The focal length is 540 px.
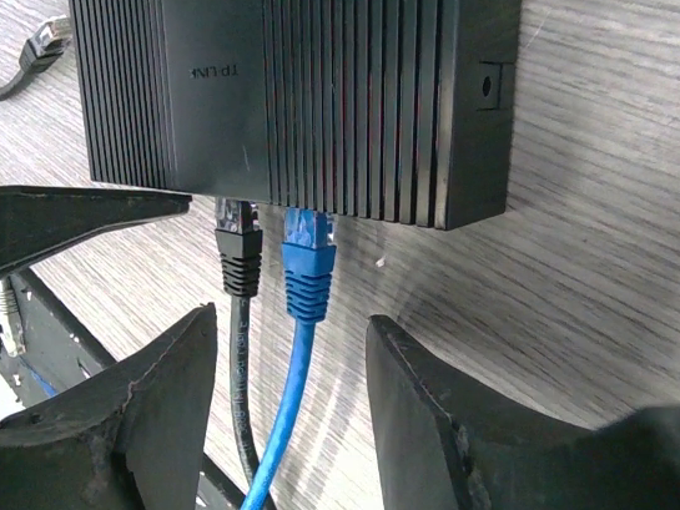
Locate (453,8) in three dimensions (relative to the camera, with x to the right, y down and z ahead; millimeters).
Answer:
(20, -45, 100)

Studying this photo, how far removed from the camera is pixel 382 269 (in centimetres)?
15.3

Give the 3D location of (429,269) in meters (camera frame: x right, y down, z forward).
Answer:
(0.023, 0.004, 0.144)

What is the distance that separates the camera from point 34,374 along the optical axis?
1.092 ft

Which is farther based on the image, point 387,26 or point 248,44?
point 248,44

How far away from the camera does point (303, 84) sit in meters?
0.12

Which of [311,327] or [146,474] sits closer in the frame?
[146,474]

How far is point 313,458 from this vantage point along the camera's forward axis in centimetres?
18.9

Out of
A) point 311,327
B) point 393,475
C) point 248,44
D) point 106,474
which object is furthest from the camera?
point 311,327

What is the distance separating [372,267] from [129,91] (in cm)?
9.1

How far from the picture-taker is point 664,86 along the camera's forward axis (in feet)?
0.34

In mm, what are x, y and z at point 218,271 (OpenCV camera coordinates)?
(-45, 6, 198)

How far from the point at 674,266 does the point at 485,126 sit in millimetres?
46

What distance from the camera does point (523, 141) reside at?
122mm

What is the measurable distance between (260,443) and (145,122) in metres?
0.13

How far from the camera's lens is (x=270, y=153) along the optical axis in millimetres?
134

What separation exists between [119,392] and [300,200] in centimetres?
6.3

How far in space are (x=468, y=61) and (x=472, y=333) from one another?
0.07m

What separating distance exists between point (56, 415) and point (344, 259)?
0.325ft

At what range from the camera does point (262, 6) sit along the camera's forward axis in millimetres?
125

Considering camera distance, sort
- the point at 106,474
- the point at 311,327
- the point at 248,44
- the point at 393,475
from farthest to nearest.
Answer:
the point at 311,327
the point at 248,44
the point at 393,475
the point at 106,474

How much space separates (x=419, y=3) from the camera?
10.3 cm
